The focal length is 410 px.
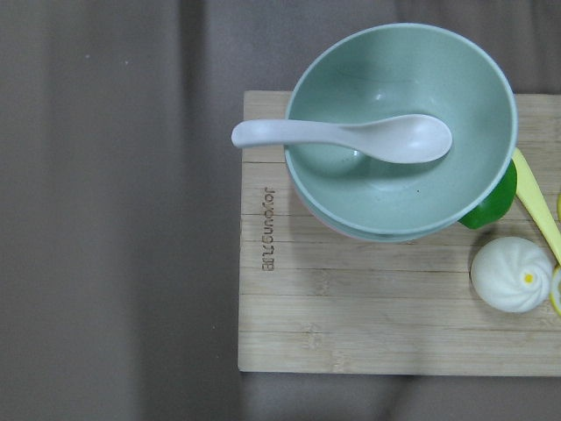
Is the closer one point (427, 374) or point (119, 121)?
point (427, 374)

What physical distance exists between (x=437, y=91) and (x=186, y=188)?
0.217 metres

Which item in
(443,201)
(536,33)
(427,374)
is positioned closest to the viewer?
(443,201)

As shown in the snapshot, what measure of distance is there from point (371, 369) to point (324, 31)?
0.298m

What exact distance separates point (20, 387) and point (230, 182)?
0.255 m

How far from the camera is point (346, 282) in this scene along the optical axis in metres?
0.341

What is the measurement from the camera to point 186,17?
0.371 m

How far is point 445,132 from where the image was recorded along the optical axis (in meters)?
0.278

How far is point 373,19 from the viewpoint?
36.7cm

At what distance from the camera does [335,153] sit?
29.5 cm

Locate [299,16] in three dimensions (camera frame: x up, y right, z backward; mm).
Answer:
(175, 16, -368)

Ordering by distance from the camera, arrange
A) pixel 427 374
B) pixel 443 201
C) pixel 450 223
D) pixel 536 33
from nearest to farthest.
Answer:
pixel 450 223 → pixel 443 201 → pixel 427 374 → pixel 536 33

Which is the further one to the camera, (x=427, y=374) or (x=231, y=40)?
(x=231, y=40)

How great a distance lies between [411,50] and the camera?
0.873 ft

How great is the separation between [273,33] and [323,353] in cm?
28.4

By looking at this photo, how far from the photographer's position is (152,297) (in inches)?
13.91

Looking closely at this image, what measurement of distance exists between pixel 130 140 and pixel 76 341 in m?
0.182

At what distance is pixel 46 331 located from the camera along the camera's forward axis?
35.4 cm

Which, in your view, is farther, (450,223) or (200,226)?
(200,226)

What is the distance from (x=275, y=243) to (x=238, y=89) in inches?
5.62

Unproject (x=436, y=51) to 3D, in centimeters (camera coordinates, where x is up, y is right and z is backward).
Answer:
(10.1, 9.9, -25.9)

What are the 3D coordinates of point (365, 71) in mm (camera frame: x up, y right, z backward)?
(95, 58, -281)

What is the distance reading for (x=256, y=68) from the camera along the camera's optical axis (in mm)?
366
